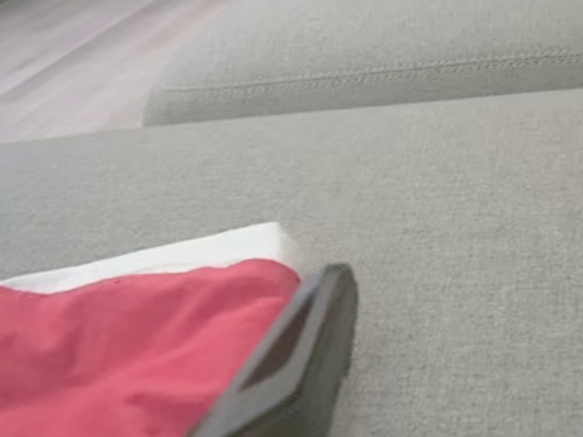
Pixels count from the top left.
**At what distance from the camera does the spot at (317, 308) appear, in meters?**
Approximately 0.099 m

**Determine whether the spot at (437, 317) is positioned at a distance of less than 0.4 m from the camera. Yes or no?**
Yes

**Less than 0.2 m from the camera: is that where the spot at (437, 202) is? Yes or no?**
No

